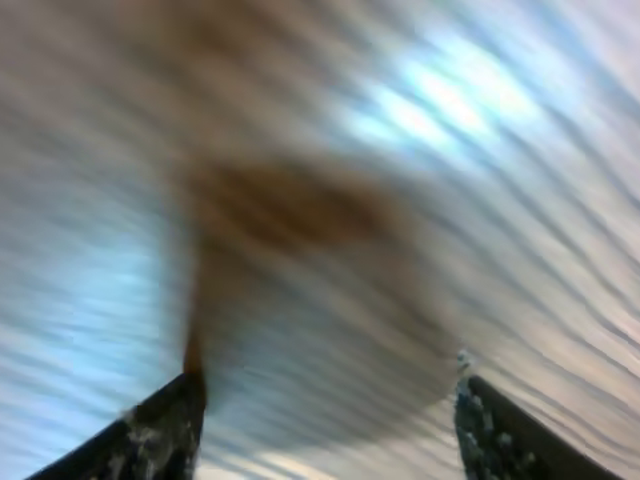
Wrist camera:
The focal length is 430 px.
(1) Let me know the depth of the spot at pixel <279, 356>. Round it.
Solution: Roughly 9 centimetres.
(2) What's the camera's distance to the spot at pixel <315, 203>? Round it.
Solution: Maybe 8 centimetres.
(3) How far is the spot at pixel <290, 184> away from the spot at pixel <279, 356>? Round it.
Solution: I get 4 centimetres.
